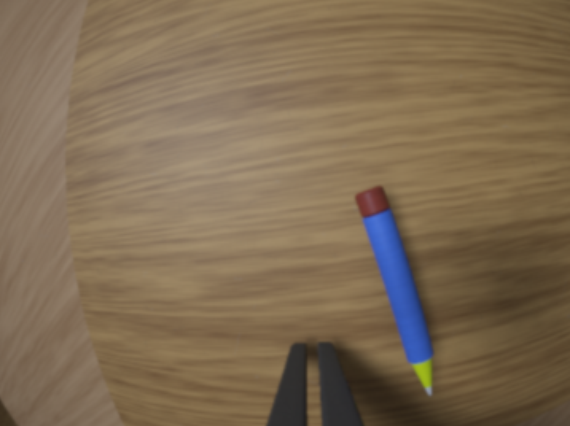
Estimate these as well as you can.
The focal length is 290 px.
Question for the scene: gripper goes 13 mm ahead in its facing direction — is the spot at pixel (53,271) still beyond it?
a) No b) Yes
b) Yes
The marker: offset from the fingertips, in the hand frame?
a) right: 29 mm; down: 31 mm; forward: 0 mm b) left: 29 mm; down: 31 mm; forward: 0 mm c) left: 29 mm; up: 31 mm; forward: 0 mm d) right: 29 mm; up: 31 mm; forward: 0 mm
d) right: 29 mm; up: 31 mm; forward: 0 mm
Do we move right or left to line up with the spot at pixel (53,271)?
a) left b) right
a) left
Could you tell me the side and height adjustment to line the gripper up with the spot at pixel (422,261)?
a) left: 43 mm; down: 31 mm b) right: 43 mm; down: 31 mm c) right: 43 mm; up: 31 mm d) left: 43 mm; up: 31 mm
c) right: 43 mm; up: 31 mm
How should the TCP move, along its own three axes, to reach the spot at pixel (435,207)?
a) right: 48 mm; down: 51 mm; forward: 17 mm b) left: 48 mm; up: 51 mm; forward: 17 mm c) right: 48 mm; up: 51 mm; forward: 17 mm d) left: 48 mm; down: 51 mm; forward: 17 mm
c) right: 48 mm; up: 51 mm; forward: 17 mm
